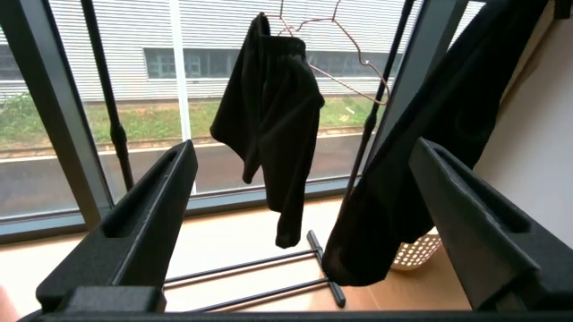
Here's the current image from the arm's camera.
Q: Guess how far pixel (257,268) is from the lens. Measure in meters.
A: approximately 1.332 meters
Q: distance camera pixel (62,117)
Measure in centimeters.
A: approximately 89.7 centimeters
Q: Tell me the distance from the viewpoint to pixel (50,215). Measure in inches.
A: approximately 48.6 inches
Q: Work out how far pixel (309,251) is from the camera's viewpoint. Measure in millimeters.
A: approximately 1407 millimeters
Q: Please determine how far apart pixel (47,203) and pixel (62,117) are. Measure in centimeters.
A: approximately 52.5 centimeters
